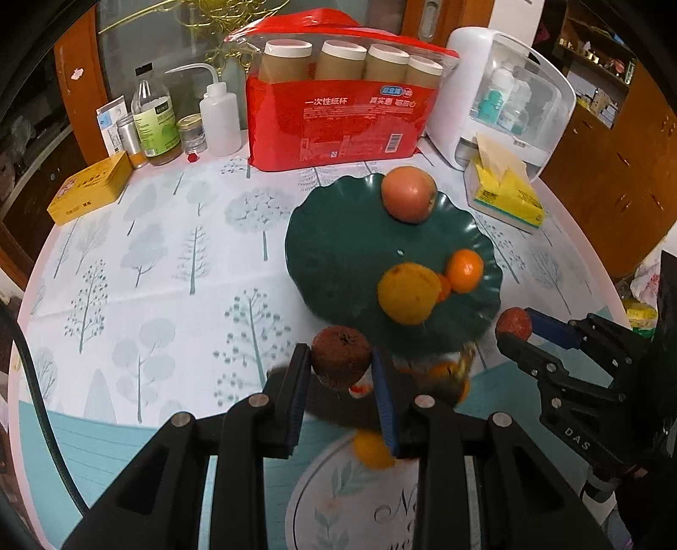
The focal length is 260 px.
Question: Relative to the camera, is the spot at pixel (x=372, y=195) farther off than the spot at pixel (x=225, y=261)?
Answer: yes

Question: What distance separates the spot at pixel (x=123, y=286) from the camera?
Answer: approximately 23.1 centimetres

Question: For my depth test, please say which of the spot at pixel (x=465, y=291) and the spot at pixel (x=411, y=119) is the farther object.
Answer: the spot at pixel (x=411, y=119)

